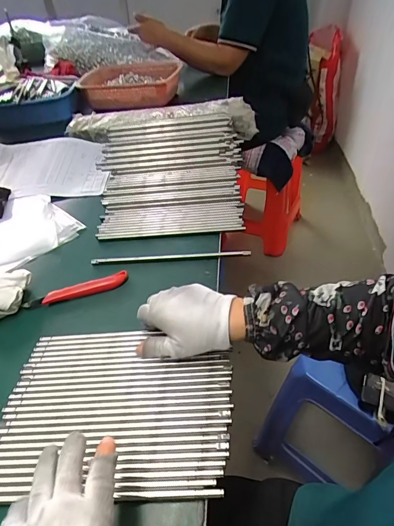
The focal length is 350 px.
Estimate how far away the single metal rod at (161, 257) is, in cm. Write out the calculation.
Edge pixels: (90, 262), (251, 254)
Real span across the view: about 24.8 cm
Span in the image = sqrt((251 - 90)^2 + (262 - 254)^2) = 161 px
Distance from the camera = focal length * real span / span in the image = 350 * 24.8 / 161 = 53.9 cm
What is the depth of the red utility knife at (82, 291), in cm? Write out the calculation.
Edge pixels: (25, 307), (128, 276)
Real span across the view: about 15.4 cm
Span in the image = sqrt((128 - 25)^2 + (307 - 276)^2) = 108 px
Distance from the camera = focal length * real span / span in the image = 350 * 15.4 / 108 = 49.9 cm
